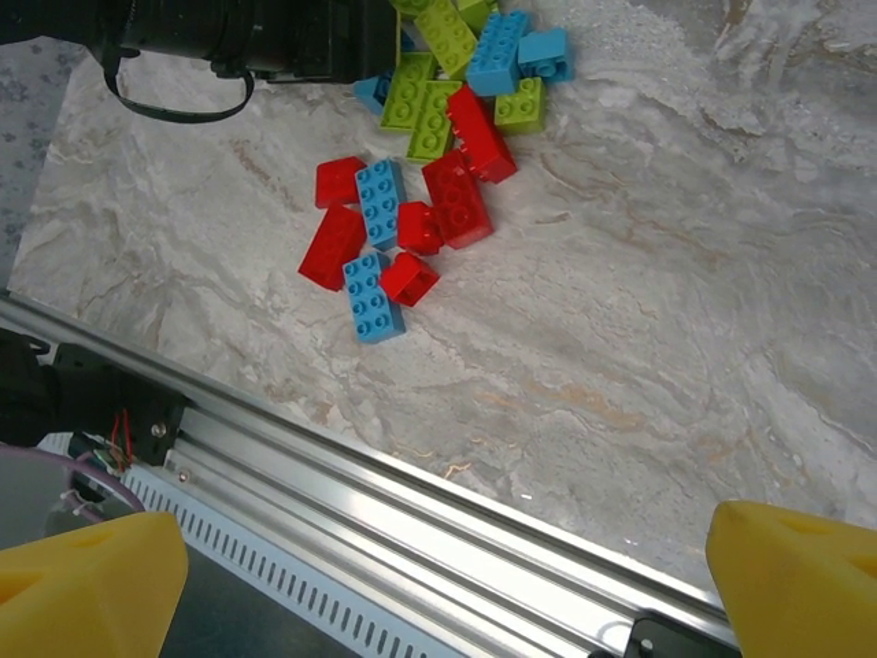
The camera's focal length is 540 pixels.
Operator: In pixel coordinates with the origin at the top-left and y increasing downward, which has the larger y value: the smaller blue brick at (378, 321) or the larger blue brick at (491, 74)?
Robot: the smaller blue brick
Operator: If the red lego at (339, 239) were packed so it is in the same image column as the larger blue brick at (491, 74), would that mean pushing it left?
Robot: no
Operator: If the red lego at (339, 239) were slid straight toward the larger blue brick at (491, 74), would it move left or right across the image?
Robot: right
